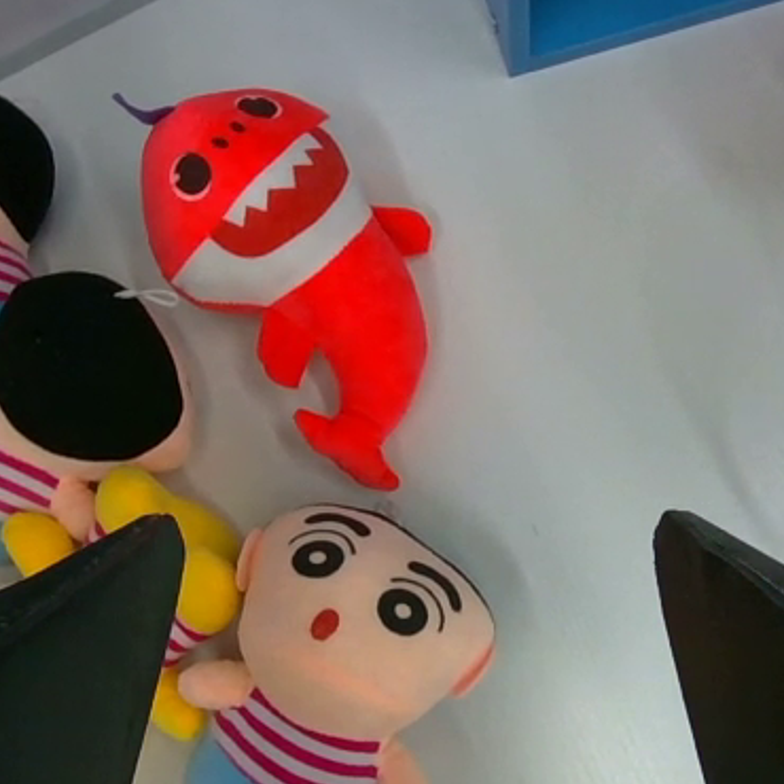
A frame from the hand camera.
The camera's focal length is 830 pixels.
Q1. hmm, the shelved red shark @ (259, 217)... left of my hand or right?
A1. Left

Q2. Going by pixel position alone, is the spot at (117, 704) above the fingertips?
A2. No

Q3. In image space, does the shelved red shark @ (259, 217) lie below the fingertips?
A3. No

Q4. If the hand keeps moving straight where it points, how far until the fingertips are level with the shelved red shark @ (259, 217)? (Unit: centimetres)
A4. 25.7cm

